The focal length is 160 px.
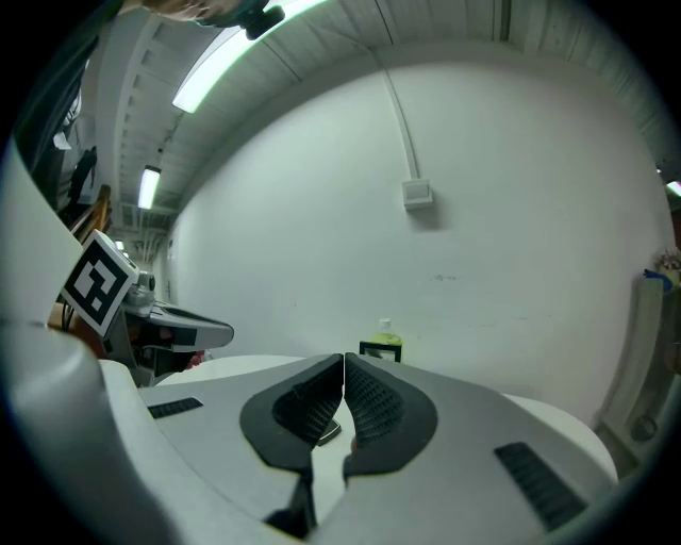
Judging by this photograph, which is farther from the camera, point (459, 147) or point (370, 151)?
point (370, 151)

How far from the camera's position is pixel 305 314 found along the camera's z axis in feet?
2.193

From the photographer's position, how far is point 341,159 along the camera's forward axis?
605 mm

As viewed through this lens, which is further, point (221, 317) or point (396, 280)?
point (221, 317)

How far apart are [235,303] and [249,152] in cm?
111.7

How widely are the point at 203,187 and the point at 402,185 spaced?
7.042 ft

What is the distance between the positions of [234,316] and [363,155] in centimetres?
117.8

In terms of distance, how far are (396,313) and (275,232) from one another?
0.672 meters

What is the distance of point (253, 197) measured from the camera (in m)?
0.868

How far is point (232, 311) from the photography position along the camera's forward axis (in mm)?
954

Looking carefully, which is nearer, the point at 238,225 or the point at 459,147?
the point at 459,147

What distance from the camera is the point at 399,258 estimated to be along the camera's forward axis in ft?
1.667

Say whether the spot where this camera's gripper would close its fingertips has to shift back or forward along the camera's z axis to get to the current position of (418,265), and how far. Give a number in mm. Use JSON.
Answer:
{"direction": "forward", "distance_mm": 375}

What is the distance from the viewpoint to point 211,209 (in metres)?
1.195

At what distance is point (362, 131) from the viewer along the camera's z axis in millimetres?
563

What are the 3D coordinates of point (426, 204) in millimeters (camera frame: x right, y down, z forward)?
(252, -211, 446)

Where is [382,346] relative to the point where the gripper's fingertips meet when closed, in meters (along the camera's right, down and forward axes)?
(0.107, 0.141, 0.291)

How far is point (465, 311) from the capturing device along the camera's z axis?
0.415 meters

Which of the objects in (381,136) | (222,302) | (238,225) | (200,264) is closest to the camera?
(381,136)

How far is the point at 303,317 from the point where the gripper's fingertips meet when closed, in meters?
0.608

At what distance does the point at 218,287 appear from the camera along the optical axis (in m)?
1.053

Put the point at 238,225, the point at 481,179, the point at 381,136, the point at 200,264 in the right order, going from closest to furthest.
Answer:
1. the point at 481,179
2. the point at 381,136
3. the point at 238,225
4. the point at 200,264

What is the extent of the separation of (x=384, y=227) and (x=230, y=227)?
1.068m

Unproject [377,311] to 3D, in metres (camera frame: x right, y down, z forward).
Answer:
(0.111, 0.131, 0.536)

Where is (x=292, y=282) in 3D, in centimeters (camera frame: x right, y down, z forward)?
(-23.7, 4.3, 70.5)

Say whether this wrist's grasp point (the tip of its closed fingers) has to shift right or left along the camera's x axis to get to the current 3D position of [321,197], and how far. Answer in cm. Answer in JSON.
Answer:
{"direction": "left", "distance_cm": 8.9}

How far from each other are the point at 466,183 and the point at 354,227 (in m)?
0.413
